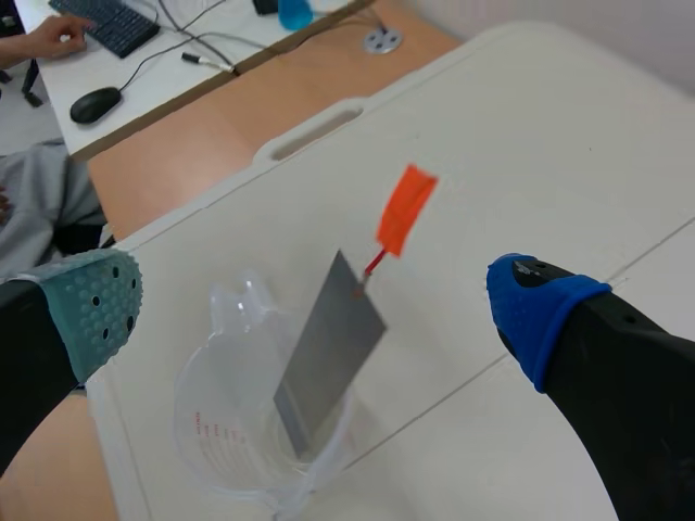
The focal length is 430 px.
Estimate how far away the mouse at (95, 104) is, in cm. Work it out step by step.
True span ≈ 10.6 cm
Opposite edges: (72, 120), (118, 89)
Span in pixels = √((118 - 72)² + (120 - 89)²) = 55 px
Depth = focal length · true span / span in pixels = 430 · 10.6 / 55 = 82.9 cm
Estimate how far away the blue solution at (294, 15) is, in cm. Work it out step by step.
True span ≈ 6.9 cm
Opposite edges: (279, 15), (313, 15)
Span in pixels = 313 - 279 = 34 px
Depth = focal length · true span / span in pixels = 430 · 6.9 / 34 = 87.3 cm
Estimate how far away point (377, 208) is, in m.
0.358
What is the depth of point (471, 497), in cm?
24.9
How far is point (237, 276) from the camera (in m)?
0.349
